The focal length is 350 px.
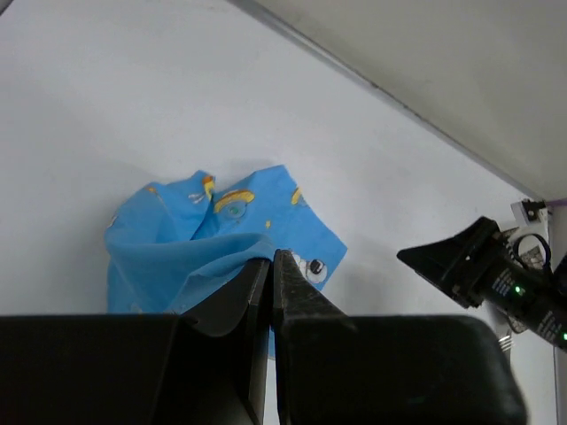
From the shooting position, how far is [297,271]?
0.11 metres

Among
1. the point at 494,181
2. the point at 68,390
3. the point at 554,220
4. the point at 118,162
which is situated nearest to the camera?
the point at 68,390

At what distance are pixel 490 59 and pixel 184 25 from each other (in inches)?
20.11

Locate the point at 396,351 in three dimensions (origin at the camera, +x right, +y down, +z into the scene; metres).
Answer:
(0.010, 0.012, 0.032)

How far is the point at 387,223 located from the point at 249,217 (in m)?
0.26

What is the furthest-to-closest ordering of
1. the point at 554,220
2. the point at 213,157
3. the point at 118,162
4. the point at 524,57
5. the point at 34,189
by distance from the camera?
the point at 554,220 → the point at 524,57 → the point at 213,157 → the point at 118,162 → the point at 34,189

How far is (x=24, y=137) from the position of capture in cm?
38.5

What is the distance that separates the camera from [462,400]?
0.096 feet

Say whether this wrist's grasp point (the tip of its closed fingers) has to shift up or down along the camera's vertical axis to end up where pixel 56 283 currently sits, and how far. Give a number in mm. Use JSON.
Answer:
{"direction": "down", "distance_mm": 54}

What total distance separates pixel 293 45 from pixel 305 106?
0.396ft

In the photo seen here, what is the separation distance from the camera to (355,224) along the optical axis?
568mm

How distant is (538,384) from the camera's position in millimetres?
688

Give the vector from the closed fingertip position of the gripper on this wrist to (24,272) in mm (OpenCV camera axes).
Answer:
(-265, 41, 206)

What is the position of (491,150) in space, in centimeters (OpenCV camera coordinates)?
(47.1, -15.2, 78.8)

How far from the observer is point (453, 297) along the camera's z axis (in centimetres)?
42.1

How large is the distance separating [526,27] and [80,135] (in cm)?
66.0

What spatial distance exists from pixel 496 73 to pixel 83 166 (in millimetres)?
678

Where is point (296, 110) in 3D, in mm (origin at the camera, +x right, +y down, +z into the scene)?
(17, -177, 573)

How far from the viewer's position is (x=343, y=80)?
2.109ft

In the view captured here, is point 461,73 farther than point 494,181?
No

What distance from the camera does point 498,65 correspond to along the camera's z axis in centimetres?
59.7

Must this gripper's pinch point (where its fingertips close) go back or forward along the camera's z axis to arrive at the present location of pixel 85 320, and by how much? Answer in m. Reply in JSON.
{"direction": "back", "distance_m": 0.116}

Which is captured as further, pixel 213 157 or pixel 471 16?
pixel 471 16

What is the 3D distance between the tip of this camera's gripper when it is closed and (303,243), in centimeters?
36.5

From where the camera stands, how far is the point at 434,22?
0.56 metres

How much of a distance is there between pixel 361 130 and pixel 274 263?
552 mm

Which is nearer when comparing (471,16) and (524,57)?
(471,16)
